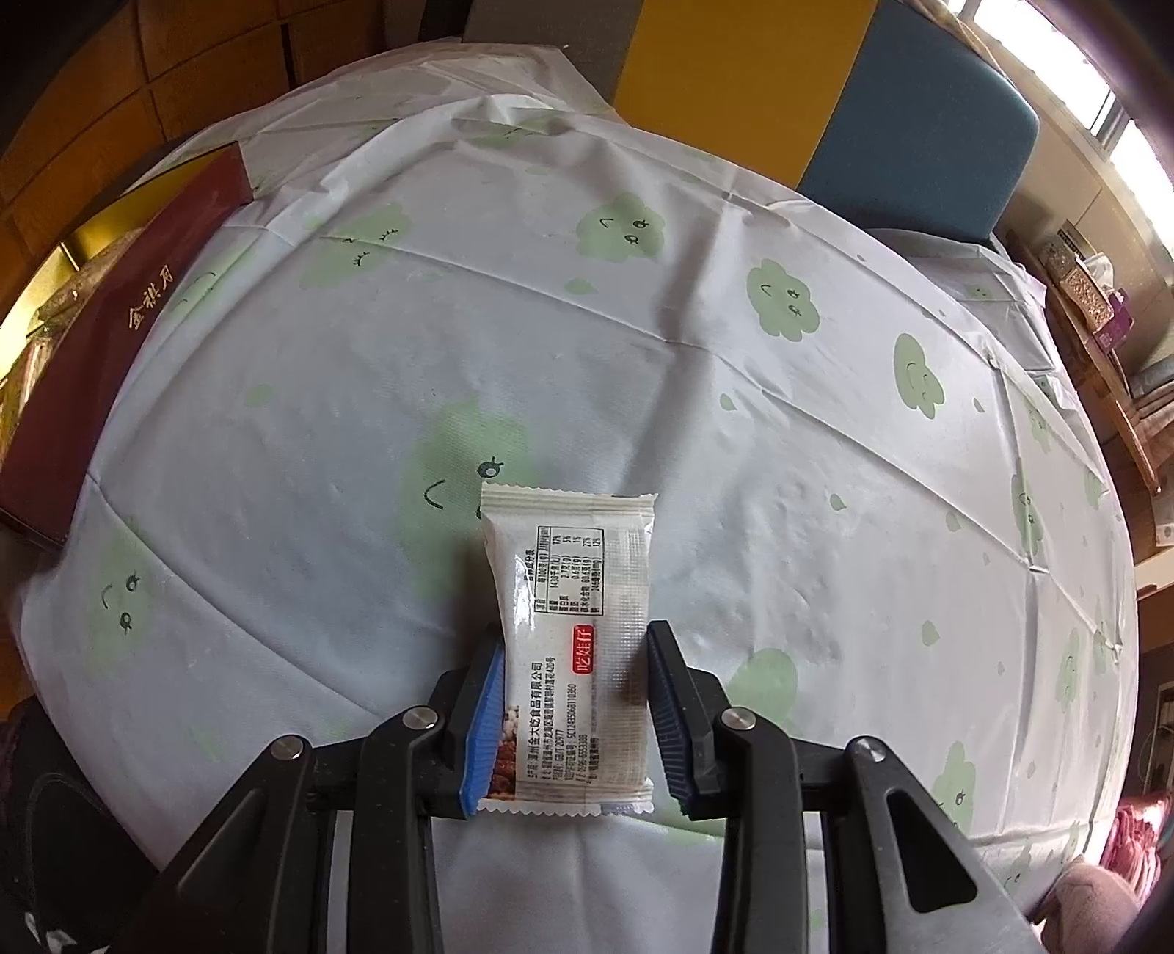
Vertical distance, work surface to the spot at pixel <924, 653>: 0.00m
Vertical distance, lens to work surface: 0.13m
